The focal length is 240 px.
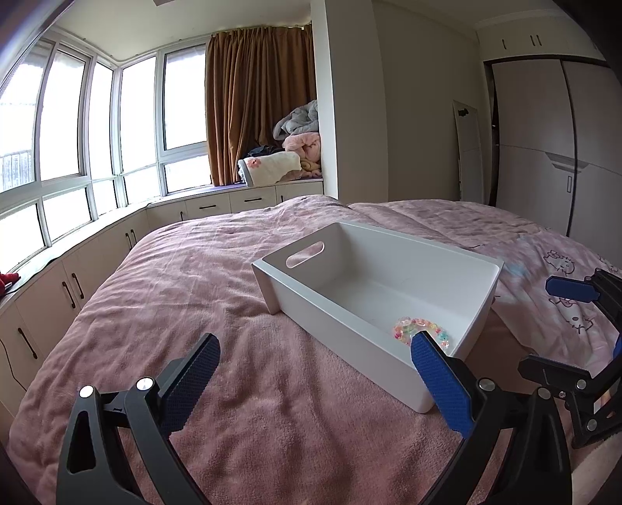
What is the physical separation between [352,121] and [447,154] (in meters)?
0.981

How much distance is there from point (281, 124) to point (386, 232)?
1975 mm

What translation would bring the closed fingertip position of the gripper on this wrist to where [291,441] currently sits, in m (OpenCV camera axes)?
(-0.021, 0.134, 0.057)

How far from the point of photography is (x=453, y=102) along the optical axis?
4.873ft

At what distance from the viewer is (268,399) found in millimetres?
237

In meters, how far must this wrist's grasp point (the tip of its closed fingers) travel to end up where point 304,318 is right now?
0.184

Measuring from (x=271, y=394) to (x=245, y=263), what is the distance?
1.081 feet

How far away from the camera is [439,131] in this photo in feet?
5.192

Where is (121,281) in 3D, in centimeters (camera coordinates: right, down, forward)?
(-49.2, 3.5, 46.5)

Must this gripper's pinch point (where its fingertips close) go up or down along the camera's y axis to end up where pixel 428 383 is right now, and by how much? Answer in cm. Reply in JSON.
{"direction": "down", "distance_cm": 1.7}

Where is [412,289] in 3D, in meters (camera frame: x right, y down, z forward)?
(0.152, 0.032, 0.345)

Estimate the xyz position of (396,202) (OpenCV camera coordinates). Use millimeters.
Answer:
(405, -320, 1085)

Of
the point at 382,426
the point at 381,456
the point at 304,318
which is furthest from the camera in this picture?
the point at 304,318

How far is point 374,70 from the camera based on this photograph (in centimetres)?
118.4

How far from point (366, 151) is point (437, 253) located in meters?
1.400

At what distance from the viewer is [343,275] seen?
45.3 cm

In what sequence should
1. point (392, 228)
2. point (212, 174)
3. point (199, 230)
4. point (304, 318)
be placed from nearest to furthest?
point (304, 318) → point (392, 228) → point (199, 230) → point (212, 174)

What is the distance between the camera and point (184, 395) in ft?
0.232

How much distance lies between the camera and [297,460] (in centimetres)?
16.9

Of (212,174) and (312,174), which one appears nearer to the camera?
(312,174)

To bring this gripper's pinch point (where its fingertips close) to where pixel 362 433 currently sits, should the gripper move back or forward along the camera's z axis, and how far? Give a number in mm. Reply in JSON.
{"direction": "forward", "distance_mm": 59}

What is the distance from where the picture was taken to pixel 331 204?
795mm

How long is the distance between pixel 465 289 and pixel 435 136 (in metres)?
1.939

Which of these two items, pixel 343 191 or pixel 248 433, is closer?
pixel 248 433

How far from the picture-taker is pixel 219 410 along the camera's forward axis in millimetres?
220

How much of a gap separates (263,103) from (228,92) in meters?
0.361

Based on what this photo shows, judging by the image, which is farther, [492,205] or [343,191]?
[492,205]
